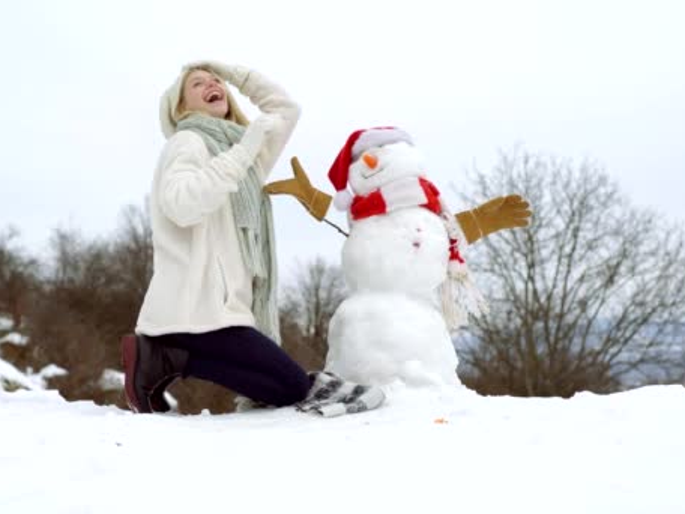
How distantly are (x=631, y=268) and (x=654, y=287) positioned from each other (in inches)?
22.9

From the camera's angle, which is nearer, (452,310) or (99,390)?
(452,310)

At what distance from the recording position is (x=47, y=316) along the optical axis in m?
17.3

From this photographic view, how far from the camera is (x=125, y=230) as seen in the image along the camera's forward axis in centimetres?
2380

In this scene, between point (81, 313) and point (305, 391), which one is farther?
point (81, 313)

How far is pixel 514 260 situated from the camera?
12094 millimetres

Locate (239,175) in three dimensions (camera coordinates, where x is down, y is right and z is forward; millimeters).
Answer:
(-320, -402, 2225)

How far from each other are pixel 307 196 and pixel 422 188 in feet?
2.09

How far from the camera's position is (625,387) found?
11.9 m

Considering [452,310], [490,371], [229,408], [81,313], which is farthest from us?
[81,313]

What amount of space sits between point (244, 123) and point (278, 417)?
1498 mm

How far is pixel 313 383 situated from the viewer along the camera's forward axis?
7.81ft

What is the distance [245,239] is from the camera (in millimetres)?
2408

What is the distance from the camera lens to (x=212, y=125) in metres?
2.50

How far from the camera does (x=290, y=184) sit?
9.85ft

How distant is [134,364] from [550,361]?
11012 millimetres

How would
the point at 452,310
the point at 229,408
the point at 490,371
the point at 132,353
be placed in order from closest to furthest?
the point at 132,353
the point at 452,310
the point at 229,408
the point at 490,371

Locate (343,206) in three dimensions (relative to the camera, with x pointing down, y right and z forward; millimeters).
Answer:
(-253, 2, 2885)

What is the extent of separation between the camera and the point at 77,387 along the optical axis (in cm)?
1242

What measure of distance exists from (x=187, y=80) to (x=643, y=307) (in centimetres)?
1179

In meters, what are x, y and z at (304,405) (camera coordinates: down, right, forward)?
(0.58, -0.15, 2.23)

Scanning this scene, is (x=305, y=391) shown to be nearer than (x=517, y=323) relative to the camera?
Yes

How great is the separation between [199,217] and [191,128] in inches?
19.8
